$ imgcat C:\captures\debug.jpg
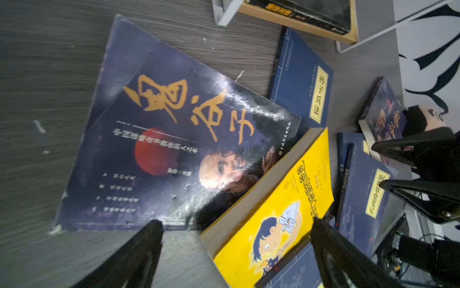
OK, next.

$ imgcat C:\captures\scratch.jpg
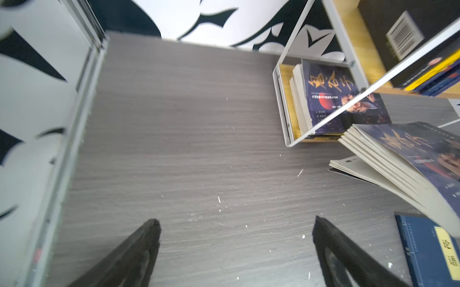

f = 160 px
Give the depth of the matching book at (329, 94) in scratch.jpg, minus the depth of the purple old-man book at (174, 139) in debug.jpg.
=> 190 millimetres
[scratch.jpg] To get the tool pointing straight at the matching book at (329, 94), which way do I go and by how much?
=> 197 millimetres to the right and 12 millimetres up
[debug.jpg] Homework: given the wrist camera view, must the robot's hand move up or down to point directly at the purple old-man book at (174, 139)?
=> Up
